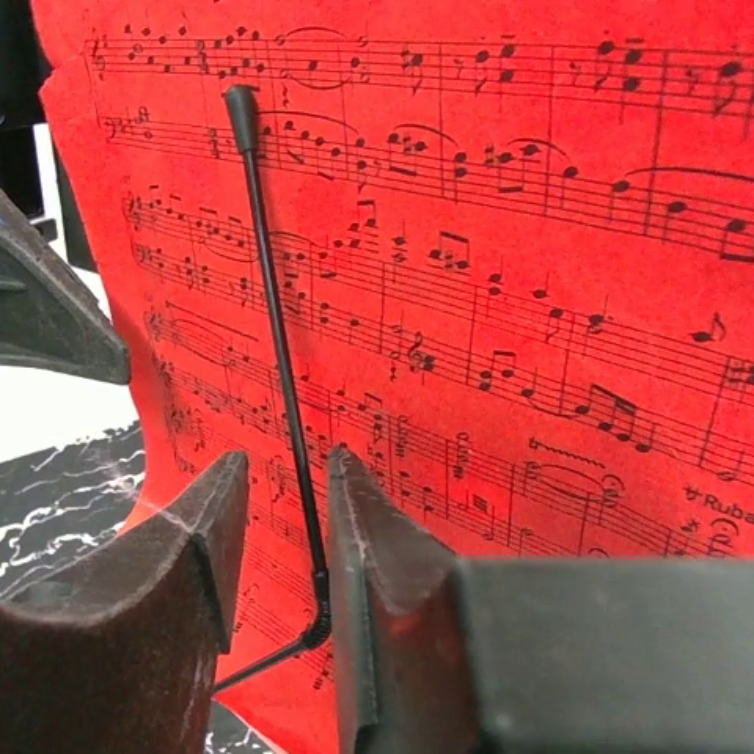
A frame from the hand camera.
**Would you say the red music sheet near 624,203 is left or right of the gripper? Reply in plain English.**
The red music sheet near 624,203 is positioned to the gripper's right.

